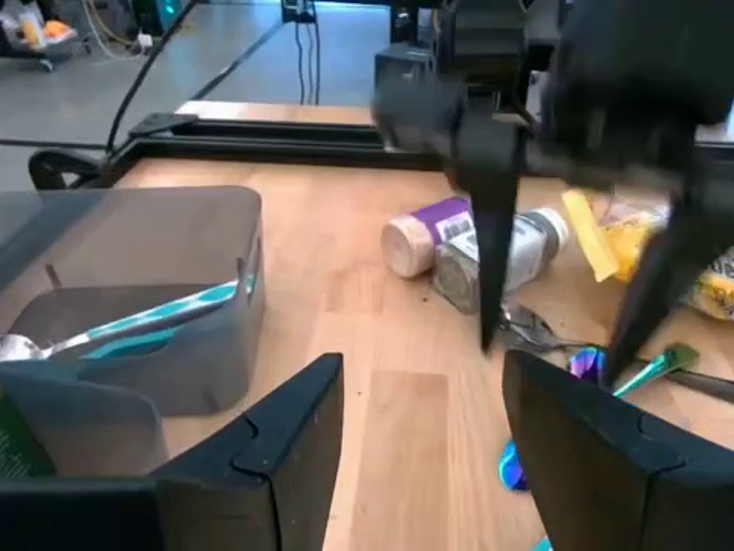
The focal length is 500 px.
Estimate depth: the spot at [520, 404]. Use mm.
94
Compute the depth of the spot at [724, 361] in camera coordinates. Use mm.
322
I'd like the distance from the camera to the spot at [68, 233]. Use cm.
35.6
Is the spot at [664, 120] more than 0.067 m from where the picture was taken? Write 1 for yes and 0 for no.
1
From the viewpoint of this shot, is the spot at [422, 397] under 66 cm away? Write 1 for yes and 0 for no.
1
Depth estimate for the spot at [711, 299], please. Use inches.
13.0
